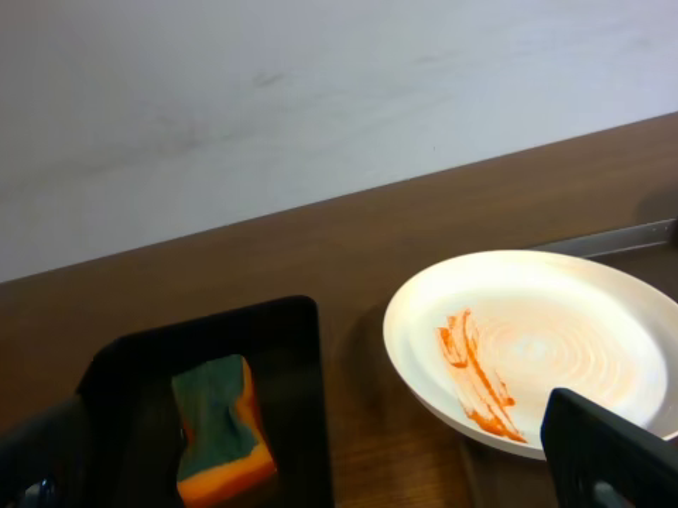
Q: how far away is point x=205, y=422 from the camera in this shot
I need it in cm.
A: approx. 29.5 centimetres
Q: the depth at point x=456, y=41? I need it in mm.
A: approx. 537 millimetres
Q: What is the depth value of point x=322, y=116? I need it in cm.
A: approx. 56.6 centimetres
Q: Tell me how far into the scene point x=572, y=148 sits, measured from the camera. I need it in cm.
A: approx. 57.7 centimetres
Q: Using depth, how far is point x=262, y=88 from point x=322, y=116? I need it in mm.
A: approx. 80 millimetres
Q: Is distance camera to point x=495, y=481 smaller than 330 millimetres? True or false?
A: true
